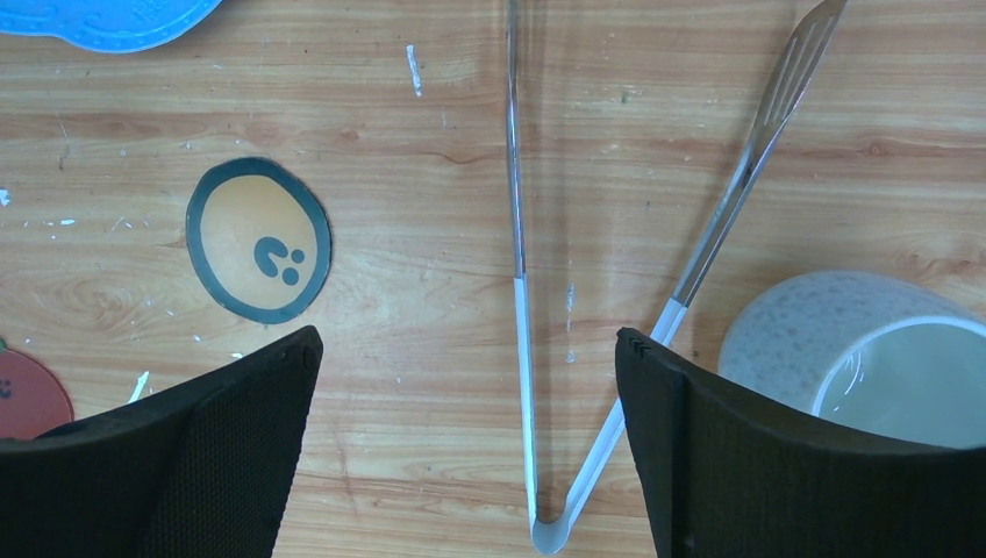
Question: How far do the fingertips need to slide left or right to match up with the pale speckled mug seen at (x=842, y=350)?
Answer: right 12.8 centimeters

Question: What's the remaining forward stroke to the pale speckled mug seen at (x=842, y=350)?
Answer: approximately 1.0 centimeters

